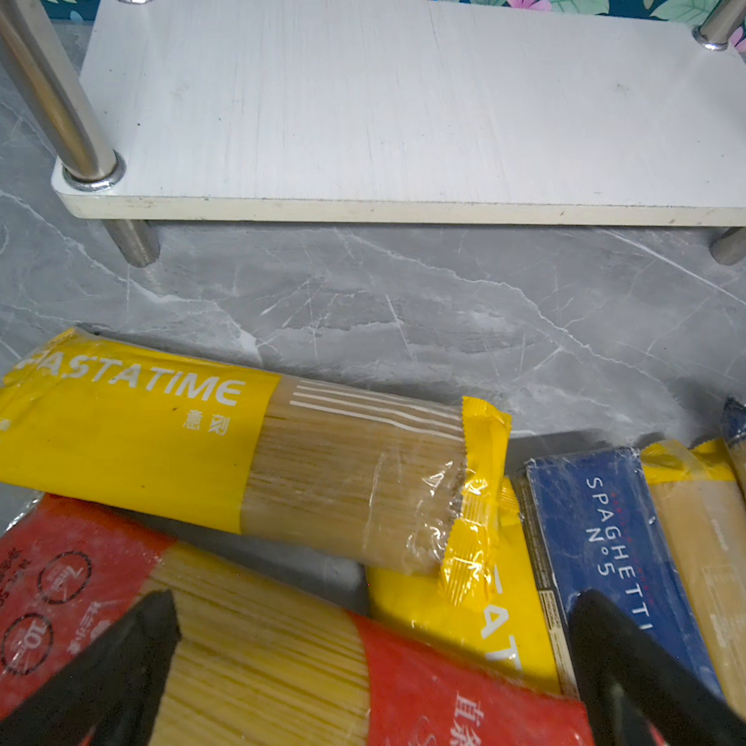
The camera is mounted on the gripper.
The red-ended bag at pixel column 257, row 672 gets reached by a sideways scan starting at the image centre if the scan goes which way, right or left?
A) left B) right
A
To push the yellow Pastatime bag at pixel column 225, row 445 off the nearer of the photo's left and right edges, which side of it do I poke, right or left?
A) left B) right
B
